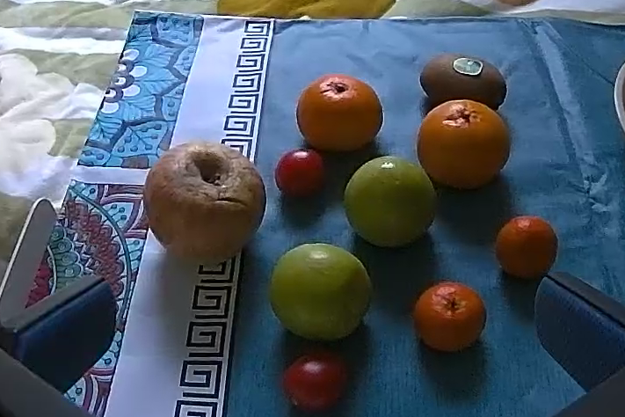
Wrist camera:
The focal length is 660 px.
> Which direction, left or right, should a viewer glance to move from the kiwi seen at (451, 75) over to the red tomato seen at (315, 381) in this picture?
left
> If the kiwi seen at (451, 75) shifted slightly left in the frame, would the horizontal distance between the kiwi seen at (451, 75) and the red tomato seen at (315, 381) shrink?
yes
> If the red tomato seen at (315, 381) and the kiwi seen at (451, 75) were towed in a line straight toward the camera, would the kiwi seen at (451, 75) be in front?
no
